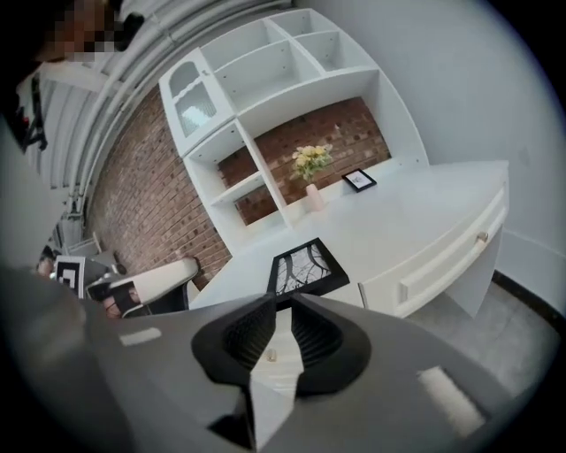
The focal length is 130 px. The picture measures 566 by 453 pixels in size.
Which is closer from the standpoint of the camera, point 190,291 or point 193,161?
point 193,161

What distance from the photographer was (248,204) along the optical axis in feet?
2.67

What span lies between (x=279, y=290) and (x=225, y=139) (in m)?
0.63

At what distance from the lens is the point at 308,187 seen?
592mm

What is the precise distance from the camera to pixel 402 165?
550 millimetres

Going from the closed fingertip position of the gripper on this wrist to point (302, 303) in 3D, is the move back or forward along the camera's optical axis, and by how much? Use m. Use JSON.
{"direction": "back", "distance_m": 0.019}

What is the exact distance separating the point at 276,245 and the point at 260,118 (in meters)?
0.56

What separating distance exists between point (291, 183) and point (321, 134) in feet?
1.13

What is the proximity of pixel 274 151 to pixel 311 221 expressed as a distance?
51.0 cm

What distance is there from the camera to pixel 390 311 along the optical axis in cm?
17.2

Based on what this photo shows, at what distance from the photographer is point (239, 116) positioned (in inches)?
16.39

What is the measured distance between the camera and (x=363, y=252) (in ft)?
0.65

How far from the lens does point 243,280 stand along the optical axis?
29.8 centimetres

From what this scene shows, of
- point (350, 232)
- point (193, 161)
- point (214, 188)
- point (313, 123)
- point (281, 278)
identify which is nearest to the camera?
point (281, 278)

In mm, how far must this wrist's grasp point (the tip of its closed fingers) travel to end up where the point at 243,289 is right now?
188

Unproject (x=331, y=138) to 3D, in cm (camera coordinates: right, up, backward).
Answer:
(27.5, 53.3, -67.7)

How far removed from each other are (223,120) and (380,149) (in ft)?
2.89

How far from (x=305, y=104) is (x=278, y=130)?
0.23m

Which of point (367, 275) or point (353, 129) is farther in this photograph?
point (353, 129)

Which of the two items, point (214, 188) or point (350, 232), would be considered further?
point (214, 188)

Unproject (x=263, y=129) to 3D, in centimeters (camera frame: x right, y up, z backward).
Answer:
(-10.6, 51.8, -60.0)

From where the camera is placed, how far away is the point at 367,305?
168 mm

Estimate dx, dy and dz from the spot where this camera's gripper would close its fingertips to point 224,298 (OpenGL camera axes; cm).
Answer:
(-12.4, -9.8, -15.2)

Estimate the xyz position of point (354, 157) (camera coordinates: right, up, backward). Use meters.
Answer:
(0.417, 0.431, -0.693)

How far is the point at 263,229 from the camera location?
2.477ft

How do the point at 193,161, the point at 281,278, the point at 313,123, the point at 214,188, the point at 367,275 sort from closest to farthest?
the point at 367,275
the point at 281,278
the point at 193,161
the point at 214,188
the point at 313,123

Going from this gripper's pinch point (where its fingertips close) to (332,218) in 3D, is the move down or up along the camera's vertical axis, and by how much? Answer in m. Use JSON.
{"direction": "up", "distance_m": 0.085}
